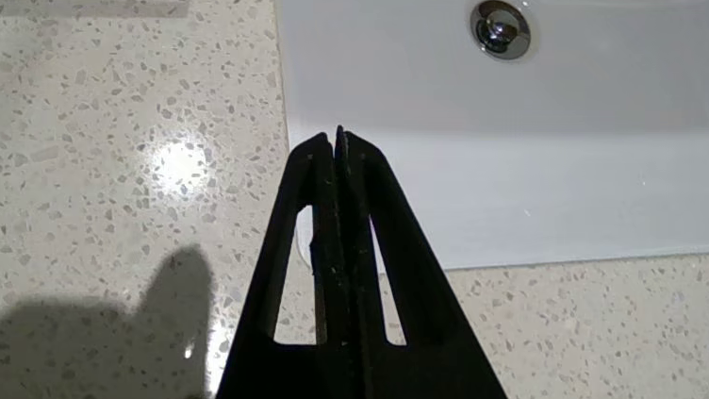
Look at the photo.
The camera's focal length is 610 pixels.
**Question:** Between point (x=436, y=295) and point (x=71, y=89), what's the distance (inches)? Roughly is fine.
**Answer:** I'd say 9 inches.

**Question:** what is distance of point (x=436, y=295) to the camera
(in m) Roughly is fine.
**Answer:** It's 0.09 metres away.

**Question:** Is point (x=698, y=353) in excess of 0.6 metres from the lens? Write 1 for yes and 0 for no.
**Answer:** 0

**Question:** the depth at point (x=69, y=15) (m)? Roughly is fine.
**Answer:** Approximately 0.26 metres.

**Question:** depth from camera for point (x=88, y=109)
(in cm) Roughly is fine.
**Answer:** About 26 centimetres from the camera.

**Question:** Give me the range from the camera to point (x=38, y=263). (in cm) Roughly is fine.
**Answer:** It's about 23 centimetres away.

